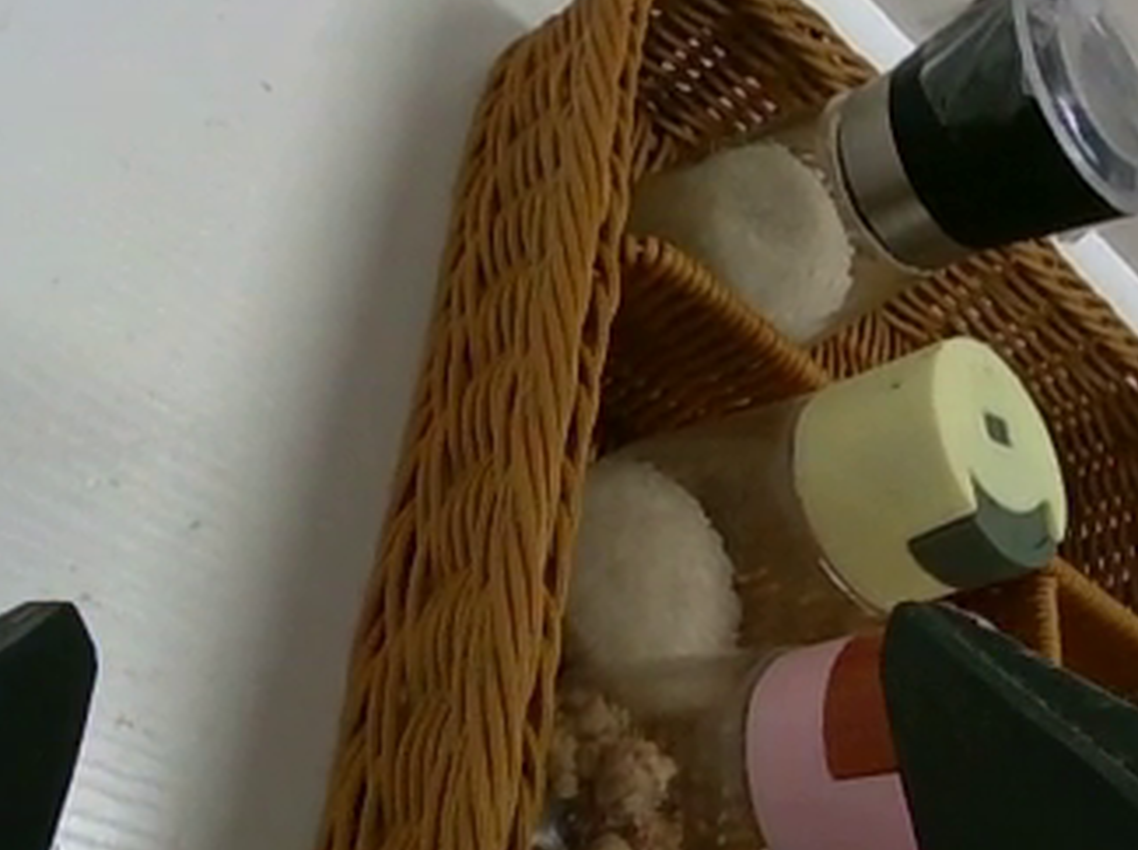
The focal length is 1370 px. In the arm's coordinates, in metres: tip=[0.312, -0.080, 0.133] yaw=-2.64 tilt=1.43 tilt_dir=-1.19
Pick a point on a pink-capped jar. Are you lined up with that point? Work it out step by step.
Pink-capped jar: at (726, 809)
Where the gripper would land, going straight down: (8, 836)
Offset right in the picture ≈ 0.089 m
Offset up in the picture ≈ 0.005 m
Picture right, in the arm's axes = (cos(yaw), sin(yaw)) = (cos(-2.64), sin(-2.64)) = (-0.877, -0.481)
Picture up, in the arm's axes = (-sin(yaw), cos(yaw)) = (0.481, -0.877)
Move = offset right × picture right + offset up × picture up = 0.089 × (-0.877, -0.481) + 0.005 × (0.481, -0.877) = (-0.076, -0.047) m
Goal = tip + move = (0.312, -0.080) + (-0.076, -0.047) = (0.236, -0.127) m
Distance to move = √((-0.076)² + (-0.047)²) = 0.089 m
Lined up (within 0.02 m)? 0.089 ≥ 0.02, so no
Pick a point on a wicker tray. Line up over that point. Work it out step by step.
Wicker tray: at (586, 337)
Where the gripper would land, going straight down: (8, 836)
Offset right in the picture ≈ 0.076 m
Offset up in the picture ≈ 0.103 m
Picture right, in the arm's axes = (cos(yaw), sin(yaw)) = (cos(-2.64), sin(-2.64)) = (-0.877, -0.481)
Picture up, in the arm's axes = (-sin(yaw), cos(yaw)) = (0.481, -0.877)
Move = offset right × picture right + offset up × picture up = 0.076 × (-0.877, -0.481) + 0.103 × (0.481, -0.877) = (-0.017, -0.127) m
Goal = tip + move = (0.312, -0.080) + (-0.017, -0.127) = (0.295, -0.207) m
Distance to move = √((-0.017)² + (-0.127)²) = 0.128 m
Lined up to begin with (within 0.02 m)? 0.128 ≥ 0.02, so no
